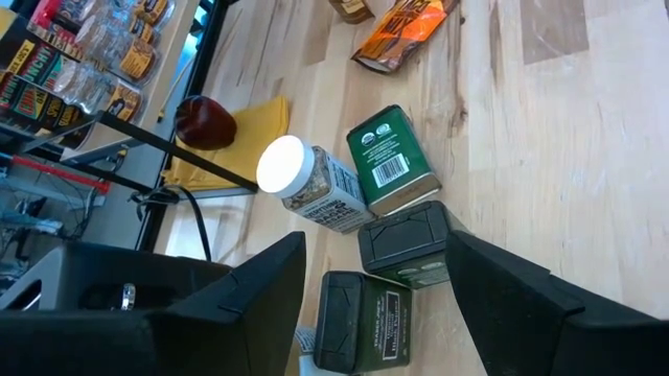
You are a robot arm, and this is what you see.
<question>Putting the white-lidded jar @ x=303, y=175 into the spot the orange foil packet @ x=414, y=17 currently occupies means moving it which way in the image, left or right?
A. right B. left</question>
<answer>A. right</answer>
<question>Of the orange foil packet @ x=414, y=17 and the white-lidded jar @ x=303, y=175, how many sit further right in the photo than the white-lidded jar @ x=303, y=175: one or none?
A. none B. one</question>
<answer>B. one</answer>
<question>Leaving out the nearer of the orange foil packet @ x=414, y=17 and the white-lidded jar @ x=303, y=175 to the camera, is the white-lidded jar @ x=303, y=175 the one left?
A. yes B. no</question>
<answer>B. no</answer>
